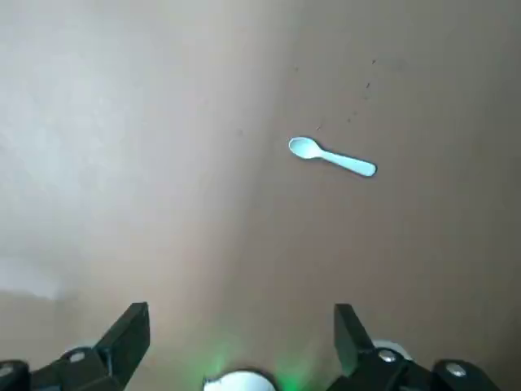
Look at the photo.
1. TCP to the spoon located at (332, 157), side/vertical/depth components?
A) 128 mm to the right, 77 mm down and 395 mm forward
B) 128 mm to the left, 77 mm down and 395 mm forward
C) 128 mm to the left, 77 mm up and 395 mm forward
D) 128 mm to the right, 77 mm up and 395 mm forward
D)
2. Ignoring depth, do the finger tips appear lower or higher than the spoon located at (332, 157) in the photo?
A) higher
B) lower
B)
